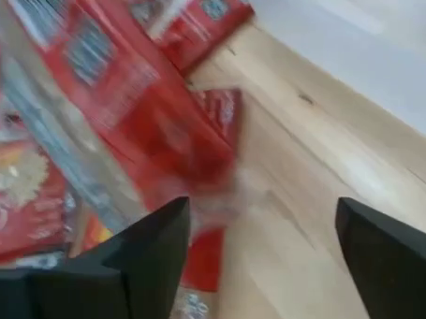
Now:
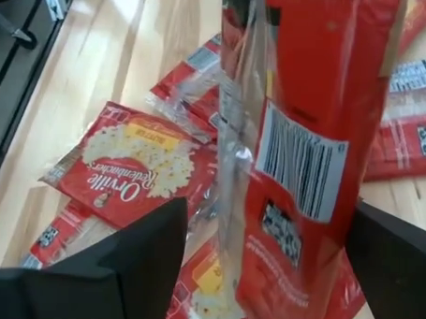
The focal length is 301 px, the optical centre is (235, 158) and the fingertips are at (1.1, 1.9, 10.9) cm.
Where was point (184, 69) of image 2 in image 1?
out of view
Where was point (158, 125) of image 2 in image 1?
out of view
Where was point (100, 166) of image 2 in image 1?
out of view
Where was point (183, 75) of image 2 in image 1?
out of view
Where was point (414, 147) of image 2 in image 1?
[204, 19]
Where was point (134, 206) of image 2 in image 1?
[10, 227]
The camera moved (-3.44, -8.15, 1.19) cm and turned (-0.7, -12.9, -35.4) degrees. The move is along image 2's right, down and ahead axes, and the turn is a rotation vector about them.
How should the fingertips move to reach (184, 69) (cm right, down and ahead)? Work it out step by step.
In image 1: out of view, so can't triangulate
Depth by eye: about 32.1 cm
Right of the camera = (x - centre x) * depth / focal length = (184 - 235) * 32.1 / 301 = -5.4 cm
Down from the camera = (y - centre y) * depth / focal length = (69 - 158) * 32.1 / 301 = -9.5 cm
Offset = (right, down, depth) - fingertips = (-5.4, -9.5, 32.1) - (1.1, 1.9, 10.9) = (-6.5, -11.4, 21.2) cm
Between the fingers? no
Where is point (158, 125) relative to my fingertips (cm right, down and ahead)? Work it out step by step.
In image 1: out of view, so can't triangulate
Depth by eye: about 29.2 cm
Right of the camera = (x - centre x) * depth / focal length = (158 - 235) * 29.2 / 301 = -7.5 cm
Down from the camera = (y - centre y) * depth / focal length = (125 - 158) * 29.2 / 301 = -3.2 cm
Offset = (right, down, depth) - fingertips = (-7.5, -3.2, 29.2) - (1.1, 1.9, 10.9) = (-8.6, -5.1, 18.3) cm
Between the fingers? no
